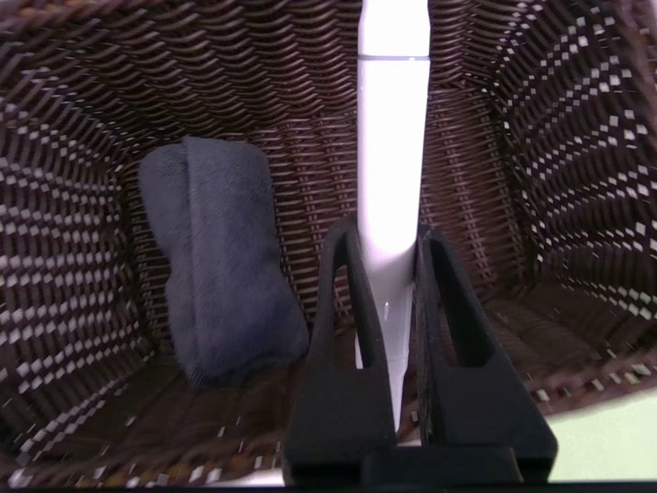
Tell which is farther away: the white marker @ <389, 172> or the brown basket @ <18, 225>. the brown basket
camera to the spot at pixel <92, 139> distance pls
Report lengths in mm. 254mm
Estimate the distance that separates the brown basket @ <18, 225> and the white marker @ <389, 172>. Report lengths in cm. 17.9cm
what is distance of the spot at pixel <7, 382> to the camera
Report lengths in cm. 18.7cm
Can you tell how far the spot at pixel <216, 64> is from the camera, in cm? 22.7cm
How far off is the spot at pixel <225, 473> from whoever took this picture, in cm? 16.3cm
